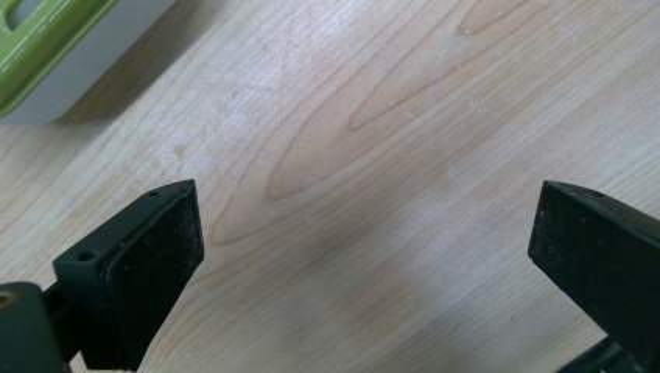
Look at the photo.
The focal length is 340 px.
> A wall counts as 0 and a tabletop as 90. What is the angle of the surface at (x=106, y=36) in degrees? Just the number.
9
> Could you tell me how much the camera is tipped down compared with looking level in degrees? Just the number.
81
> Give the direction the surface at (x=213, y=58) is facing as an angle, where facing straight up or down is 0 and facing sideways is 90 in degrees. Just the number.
0
